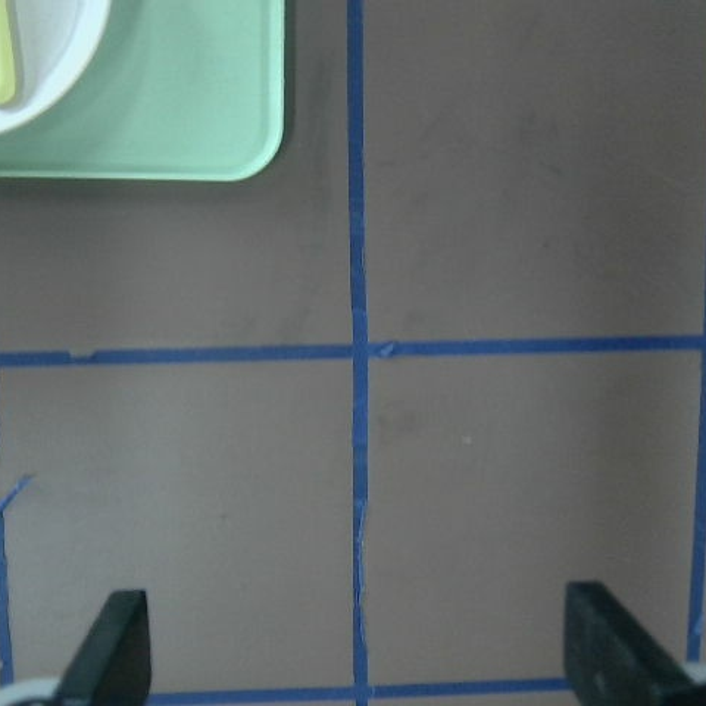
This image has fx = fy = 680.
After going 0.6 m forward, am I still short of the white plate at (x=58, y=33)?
nope
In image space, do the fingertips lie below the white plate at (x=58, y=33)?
yep
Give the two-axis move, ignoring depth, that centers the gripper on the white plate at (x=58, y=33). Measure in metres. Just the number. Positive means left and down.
(+0.16, -0.23)
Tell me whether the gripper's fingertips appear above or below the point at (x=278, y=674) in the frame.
above
